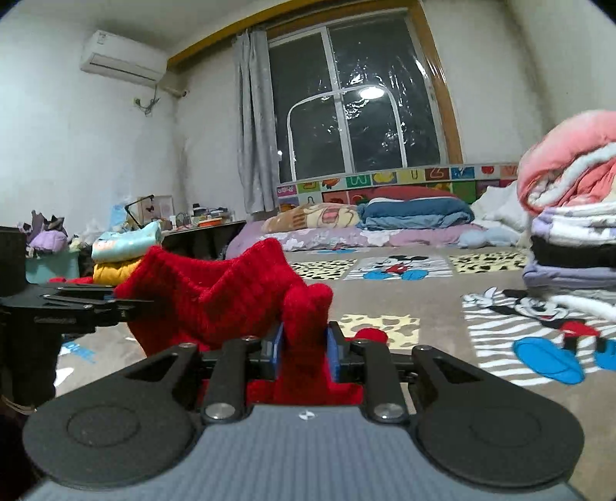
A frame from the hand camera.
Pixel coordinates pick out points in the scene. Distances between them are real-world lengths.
Length of the straight line joining pixel x=223, y=59 and pixel x=201, y=236?
Answer: 1.63 m
How far from the camera would you say pixel x=226, y=143 is?
Answer: 2.12 m
What's the front-to-back distance from pixel x=425, y=56 to pixel x=201, y=236, relative to the camera?
Answer: 0.87 m
Say how far pixel x=262, y=73 is from pixel x=449, y=152.
Answer: 1.49 m
Is it the case that pixel x=223, y=59 lies farther from the camera than pixel x=449, y=152? (Y/N)
Answer: Y
